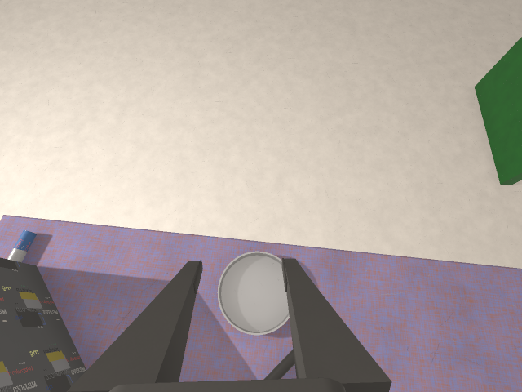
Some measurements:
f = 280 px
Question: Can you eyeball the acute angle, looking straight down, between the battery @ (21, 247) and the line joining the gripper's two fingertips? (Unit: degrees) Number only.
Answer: 76

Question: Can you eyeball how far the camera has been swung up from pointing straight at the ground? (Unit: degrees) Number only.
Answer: 23

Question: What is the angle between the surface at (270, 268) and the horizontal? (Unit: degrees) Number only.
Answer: 0

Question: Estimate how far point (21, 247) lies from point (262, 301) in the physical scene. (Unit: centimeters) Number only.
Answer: 29.6

